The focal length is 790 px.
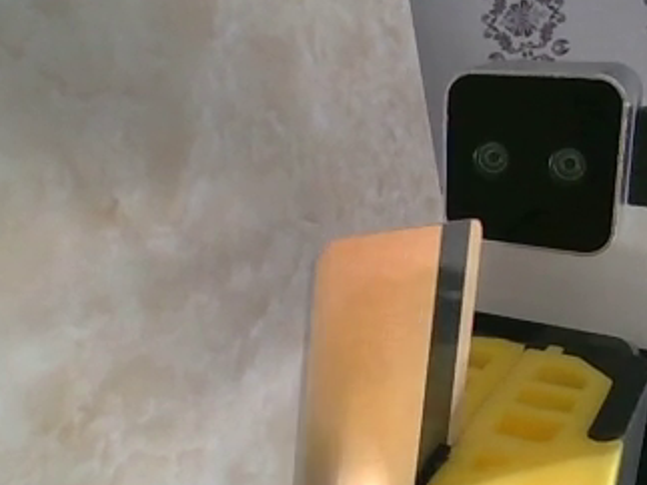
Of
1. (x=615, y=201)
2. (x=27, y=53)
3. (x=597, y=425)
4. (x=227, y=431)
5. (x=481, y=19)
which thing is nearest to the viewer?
(x=597, y=425)

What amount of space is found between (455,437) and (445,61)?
61.2 centimetres

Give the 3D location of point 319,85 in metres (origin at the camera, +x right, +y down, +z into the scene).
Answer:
(-0.002, -0.098, 0.499)

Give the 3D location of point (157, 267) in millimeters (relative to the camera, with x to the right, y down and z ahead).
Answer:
(-75, 11, 354)

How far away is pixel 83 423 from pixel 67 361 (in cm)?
2.6

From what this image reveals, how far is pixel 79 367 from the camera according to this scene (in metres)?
0.309

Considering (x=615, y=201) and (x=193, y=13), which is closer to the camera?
(x=615, y=201)

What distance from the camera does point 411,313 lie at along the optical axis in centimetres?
9.5

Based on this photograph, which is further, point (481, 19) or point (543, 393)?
point (481, 19)

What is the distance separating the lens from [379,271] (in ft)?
0.299

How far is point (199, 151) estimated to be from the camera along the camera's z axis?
15.24 inches

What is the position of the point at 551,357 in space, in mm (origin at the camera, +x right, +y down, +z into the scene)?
(47, 24, 162)

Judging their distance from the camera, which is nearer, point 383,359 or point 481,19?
point 383,359

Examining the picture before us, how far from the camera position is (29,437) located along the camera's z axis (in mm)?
286

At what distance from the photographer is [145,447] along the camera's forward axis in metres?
0.337

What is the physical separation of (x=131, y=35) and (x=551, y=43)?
422mm

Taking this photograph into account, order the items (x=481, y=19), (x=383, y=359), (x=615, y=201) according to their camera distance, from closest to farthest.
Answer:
1. (x=383, y=359)
2. (x=615, y=201)
3. (x=481, y=19)

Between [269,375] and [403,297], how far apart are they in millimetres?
338

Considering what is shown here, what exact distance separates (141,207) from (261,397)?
0.418 feet

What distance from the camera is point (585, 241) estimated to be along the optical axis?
185mm

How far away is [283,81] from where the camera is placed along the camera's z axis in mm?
462

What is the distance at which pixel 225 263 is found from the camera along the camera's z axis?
0.399 meters

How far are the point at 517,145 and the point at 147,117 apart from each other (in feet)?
0.703
